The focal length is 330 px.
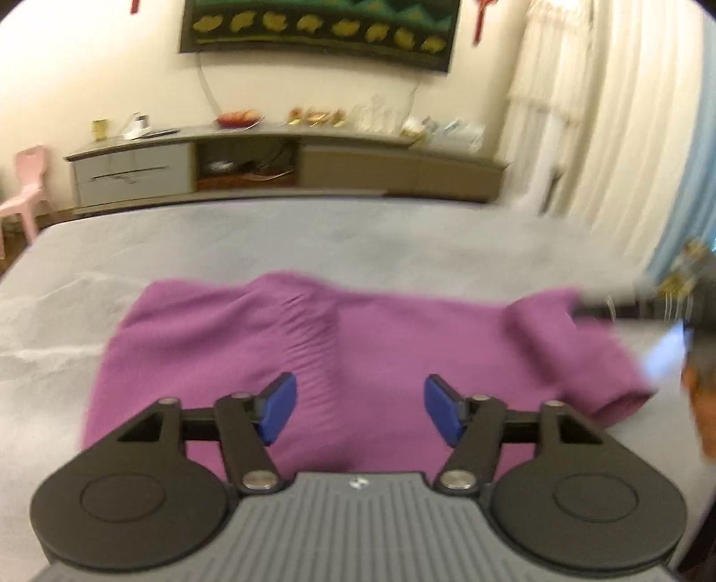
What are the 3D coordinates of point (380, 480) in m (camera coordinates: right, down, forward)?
(0.004, 0.036, 0.062)

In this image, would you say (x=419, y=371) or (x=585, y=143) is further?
(x=585, y=143)

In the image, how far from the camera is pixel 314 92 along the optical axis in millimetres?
1552

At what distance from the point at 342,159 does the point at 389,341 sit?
1.41 metres

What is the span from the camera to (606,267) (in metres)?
0.54

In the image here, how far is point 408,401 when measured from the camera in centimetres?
22.0

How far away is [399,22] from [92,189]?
69.88 inches

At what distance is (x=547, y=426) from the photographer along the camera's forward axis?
74 millimetres

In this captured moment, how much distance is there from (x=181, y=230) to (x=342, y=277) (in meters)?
0.23

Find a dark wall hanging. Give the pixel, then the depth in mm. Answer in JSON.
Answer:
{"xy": [318, 31], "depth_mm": 1252}

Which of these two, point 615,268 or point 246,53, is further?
point 246,53

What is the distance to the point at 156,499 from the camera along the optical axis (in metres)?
0.05

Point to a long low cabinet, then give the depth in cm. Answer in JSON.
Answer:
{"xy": [278, 165], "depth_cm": 160.4}

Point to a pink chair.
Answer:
[24,188]

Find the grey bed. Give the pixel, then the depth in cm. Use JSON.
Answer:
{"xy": [313, 232], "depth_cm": 43.4}

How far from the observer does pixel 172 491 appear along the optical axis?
0.172 feet

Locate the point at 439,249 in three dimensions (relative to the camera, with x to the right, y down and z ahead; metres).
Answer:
(0.109, -0.075, 0.450)

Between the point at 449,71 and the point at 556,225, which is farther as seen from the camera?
the point at 449,71

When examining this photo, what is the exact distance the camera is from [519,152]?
175.1cm

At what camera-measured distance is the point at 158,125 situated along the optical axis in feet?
4.52

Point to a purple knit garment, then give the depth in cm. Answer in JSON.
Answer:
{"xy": [358, 340], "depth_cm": 26.0}

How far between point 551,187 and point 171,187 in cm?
223.7
